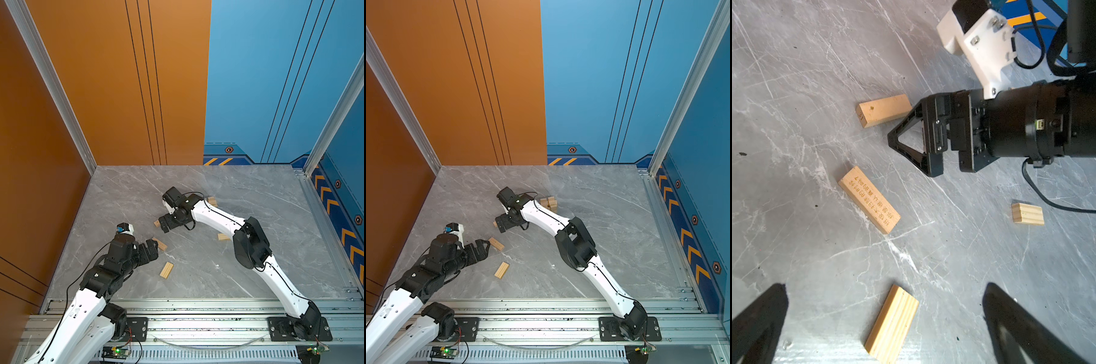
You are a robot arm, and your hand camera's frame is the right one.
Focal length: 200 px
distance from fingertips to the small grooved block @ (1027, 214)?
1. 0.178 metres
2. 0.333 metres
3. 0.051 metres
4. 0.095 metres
2
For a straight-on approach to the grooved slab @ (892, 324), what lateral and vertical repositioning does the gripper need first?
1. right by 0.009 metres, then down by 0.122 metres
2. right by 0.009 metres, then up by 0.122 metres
1
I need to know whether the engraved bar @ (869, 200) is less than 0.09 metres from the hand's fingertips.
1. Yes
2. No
2
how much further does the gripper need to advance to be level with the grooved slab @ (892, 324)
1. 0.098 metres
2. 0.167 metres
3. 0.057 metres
3
